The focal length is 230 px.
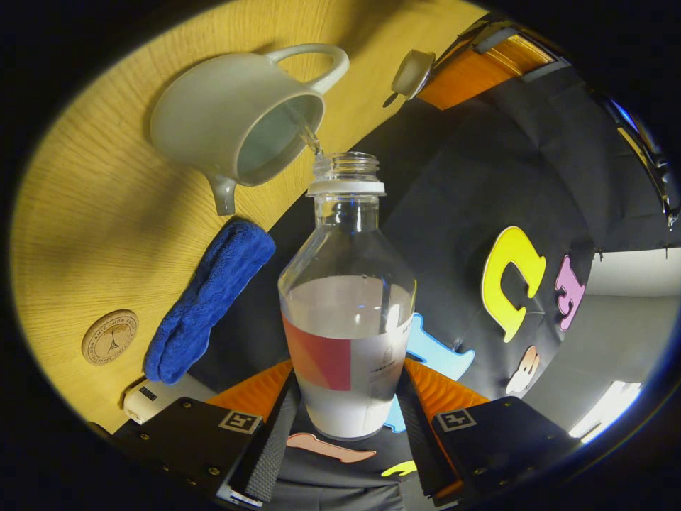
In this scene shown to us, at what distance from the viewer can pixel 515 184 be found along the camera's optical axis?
512mm

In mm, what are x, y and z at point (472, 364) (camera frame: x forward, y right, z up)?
(503, 379, -355)

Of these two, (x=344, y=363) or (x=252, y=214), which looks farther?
(x=252, y=214)

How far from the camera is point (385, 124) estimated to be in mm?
504

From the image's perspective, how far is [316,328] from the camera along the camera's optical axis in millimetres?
78

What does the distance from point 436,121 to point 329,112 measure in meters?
0.418

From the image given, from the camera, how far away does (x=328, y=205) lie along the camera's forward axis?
87mm

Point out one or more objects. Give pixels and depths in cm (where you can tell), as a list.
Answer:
- pale ceramic teapot [224,128]: 7.5 cm
- round wooden coaster [110,336]
- small beige teapot lid [411,72]
- blue folded cloth [203,301]: 28.3 cm
- light wooden bench [103,234]

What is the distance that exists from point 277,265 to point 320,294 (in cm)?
40.3

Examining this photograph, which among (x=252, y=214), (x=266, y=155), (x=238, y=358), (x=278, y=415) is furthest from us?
(x=238, y=358)

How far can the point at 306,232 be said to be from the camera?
0.478 m

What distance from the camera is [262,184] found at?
292 millimetres

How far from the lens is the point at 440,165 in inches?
19.71

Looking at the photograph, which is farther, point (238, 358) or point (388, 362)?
point (238, 358)

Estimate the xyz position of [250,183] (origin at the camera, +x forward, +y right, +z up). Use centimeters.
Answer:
(11.5, -5.1, 4.6)

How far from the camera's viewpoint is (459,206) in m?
0.518

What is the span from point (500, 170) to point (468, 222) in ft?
0.789

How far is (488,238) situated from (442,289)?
218mm
